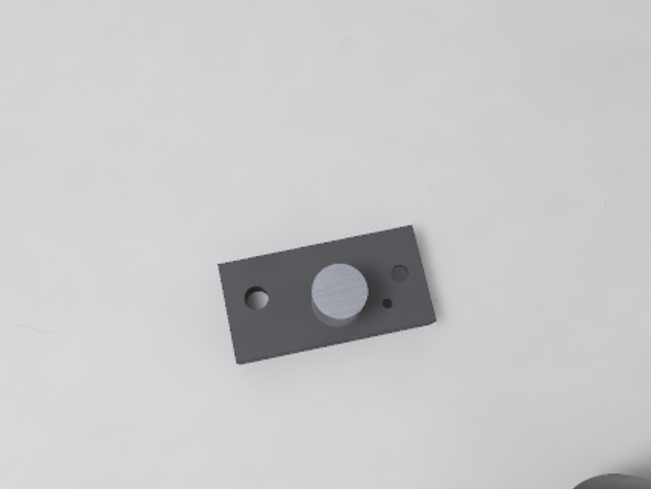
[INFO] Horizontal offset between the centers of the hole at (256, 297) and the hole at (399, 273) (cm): 7.9
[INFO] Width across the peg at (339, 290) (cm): 2.7
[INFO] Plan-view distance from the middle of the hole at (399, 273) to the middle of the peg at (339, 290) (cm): 3.8
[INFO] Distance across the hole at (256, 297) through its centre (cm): 1.3
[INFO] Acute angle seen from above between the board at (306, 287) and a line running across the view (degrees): 12
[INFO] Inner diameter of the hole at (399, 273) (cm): 1.0
